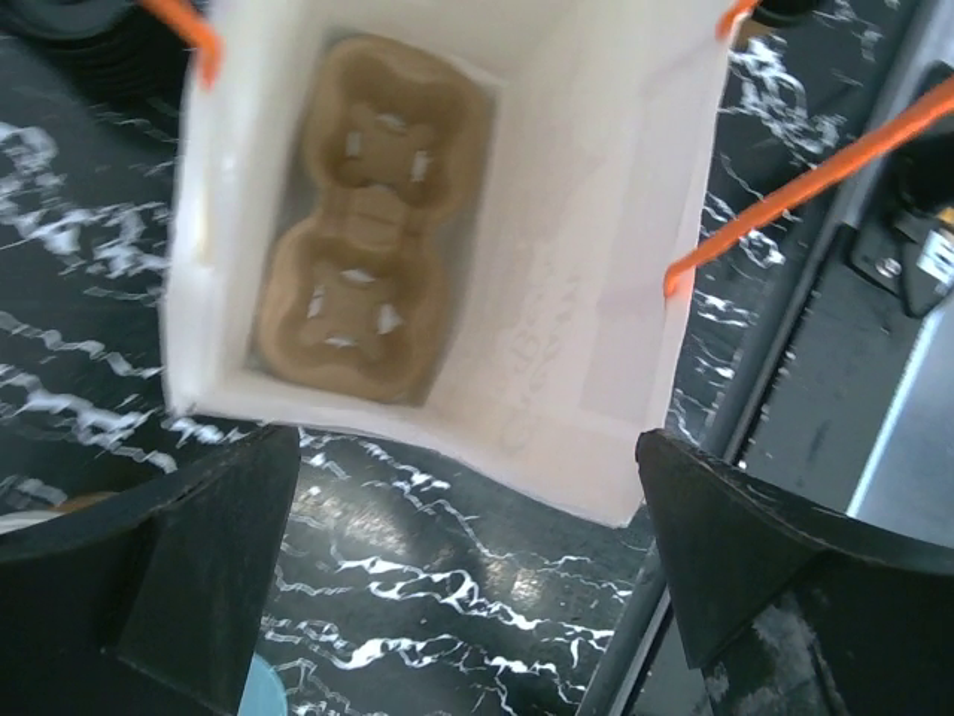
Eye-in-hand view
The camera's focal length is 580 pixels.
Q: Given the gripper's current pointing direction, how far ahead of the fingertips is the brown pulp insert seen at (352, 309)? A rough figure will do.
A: 20 centimeters.
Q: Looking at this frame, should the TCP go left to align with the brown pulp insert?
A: Yes.
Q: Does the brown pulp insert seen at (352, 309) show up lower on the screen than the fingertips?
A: No.
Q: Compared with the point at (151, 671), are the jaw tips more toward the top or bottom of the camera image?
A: Top.
